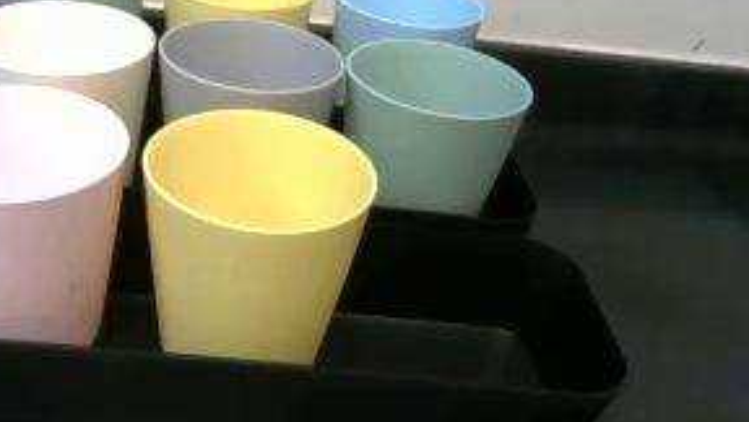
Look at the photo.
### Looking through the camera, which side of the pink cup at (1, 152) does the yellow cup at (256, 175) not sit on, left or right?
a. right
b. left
b

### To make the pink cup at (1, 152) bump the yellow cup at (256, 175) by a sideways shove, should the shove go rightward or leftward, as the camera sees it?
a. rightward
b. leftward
a

